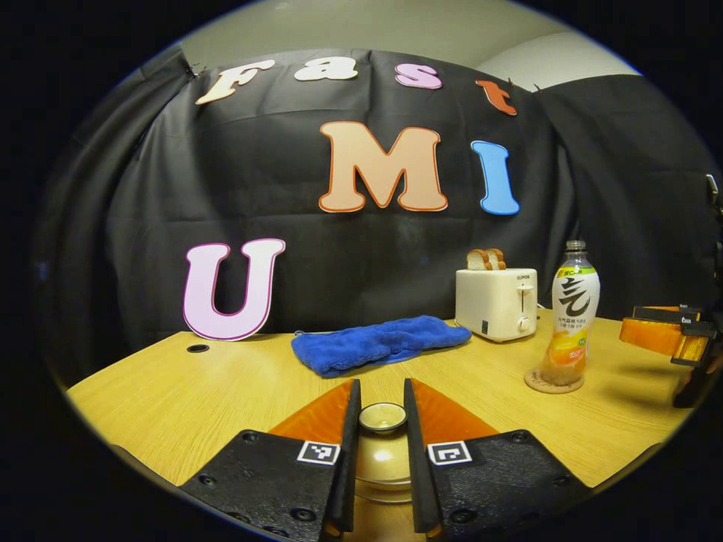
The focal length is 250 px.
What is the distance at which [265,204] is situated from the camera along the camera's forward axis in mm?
660

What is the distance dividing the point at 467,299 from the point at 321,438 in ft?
2.037

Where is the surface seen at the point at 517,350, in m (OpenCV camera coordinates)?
(0.312, 0.185, 0.388)

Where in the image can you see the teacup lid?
(382,418)

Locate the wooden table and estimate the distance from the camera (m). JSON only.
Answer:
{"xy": [218, 399], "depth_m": 0.247}

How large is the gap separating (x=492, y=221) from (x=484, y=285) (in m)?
0.377

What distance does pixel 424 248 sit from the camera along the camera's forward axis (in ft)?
2.365

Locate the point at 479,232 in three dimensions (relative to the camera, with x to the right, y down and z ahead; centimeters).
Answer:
(40.7, -15.6, 75.6)

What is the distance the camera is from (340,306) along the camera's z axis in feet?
2.317

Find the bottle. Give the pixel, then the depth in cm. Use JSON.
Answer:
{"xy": [571, 324], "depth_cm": 21.5}

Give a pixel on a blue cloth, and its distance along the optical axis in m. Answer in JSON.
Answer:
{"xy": [380, 343], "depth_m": 0.426}

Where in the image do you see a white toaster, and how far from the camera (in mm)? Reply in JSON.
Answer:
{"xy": [497, 302], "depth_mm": 477}

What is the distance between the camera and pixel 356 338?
1.387 ft

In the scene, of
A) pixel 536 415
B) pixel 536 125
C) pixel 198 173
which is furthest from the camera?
pixel 536 125

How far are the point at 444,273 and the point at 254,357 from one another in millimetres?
607

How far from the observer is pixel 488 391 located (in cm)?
24.8

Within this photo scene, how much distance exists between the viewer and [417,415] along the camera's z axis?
0.310 feet

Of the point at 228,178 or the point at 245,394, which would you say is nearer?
the point at 245,394

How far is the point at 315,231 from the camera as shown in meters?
0.680

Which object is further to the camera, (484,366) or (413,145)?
(413,145)

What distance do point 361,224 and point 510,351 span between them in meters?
0.541

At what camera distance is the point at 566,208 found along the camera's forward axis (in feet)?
2.508
